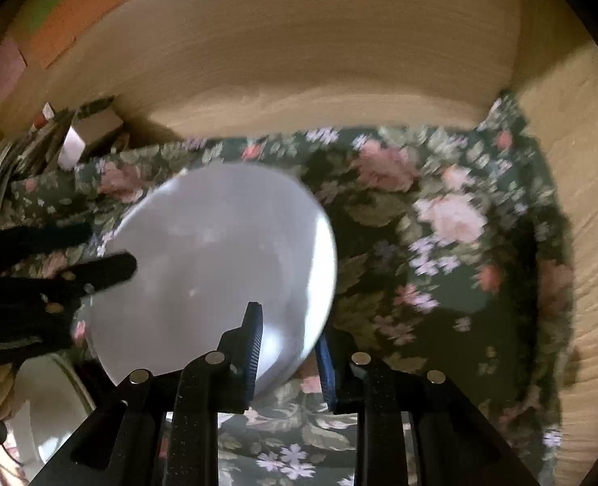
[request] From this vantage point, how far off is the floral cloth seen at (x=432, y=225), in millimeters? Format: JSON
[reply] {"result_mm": 161}
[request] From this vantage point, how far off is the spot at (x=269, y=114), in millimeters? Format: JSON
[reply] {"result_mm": 274}
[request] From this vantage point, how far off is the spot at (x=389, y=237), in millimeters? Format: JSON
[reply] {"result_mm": 163}
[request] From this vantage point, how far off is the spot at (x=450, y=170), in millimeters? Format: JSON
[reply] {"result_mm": 188}
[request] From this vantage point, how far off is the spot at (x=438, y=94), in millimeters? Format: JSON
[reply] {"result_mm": 215}
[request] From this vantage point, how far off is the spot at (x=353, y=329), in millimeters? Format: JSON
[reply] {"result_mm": 137}
